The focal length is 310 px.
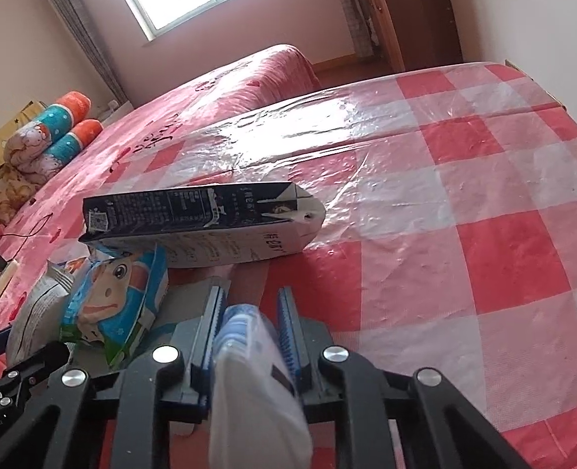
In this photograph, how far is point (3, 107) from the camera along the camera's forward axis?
1508 millimetres

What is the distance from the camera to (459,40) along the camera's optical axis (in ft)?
3.371

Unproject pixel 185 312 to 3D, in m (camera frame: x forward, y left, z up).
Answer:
(0.159, 0.056, -0.044)

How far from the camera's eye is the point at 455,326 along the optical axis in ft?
0.391

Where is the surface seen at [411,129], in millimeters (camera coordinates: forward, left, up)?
(226, -103, 84)

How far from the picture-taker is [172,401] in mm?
63

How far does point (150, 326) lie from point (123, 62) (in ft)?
10.430

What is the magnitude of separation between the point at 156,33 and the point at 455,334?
3.093 metres

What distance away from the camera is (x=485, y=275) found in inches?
5.03

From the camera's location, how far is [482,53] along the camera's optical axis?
86.3cm

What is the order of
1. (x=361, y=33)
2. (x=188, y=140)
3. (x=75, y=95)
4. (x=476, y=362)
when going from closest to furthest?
(x=476, y=362) → (x=188, y=140) → (x=75, y=95) → (x=361, y=33)

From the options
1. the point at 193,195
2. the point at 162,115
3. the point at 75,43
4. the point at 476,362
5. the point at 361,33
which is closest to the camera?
the point at 476,362

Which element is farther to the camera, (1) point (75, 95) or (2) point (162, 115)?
(1) point (75, 95)

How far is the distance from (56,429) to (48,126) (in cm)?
213.7

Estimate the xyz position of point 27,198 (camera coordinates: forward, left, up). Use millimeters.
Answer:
(1401, 1637, 209)

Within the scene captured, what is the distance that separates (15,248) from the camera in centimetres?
85.1

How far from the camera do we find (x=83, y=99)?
1.689 meters

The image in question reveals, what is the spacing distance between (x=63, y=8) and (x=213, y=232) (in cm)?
338.6

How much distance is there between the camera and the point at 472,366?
0.104 metres

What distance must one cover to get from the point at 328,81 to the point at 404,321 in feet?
7.316

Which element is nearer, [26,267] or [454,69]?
[454,69]

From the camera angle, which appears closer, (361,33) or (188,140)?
(188,140)

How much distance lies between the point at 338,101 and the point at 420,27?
3.943 feet
